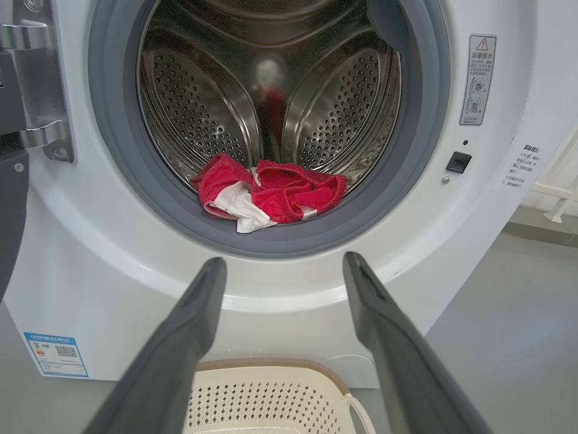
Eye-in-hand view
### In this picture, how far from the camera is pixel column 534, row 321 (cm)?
Estimated at 80.4cm.

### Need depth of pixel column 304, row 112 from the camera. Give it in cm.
About 55.5cm from the camera.

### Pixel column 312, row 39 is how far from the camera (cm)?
Estimated at 47.2cm.

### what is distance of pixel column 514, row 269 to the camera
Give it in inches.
39.9in or so.

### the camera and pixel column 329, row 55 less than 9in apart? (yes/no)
no

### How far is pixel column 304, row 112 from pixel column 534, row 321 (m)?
My estimate is 0.867m.

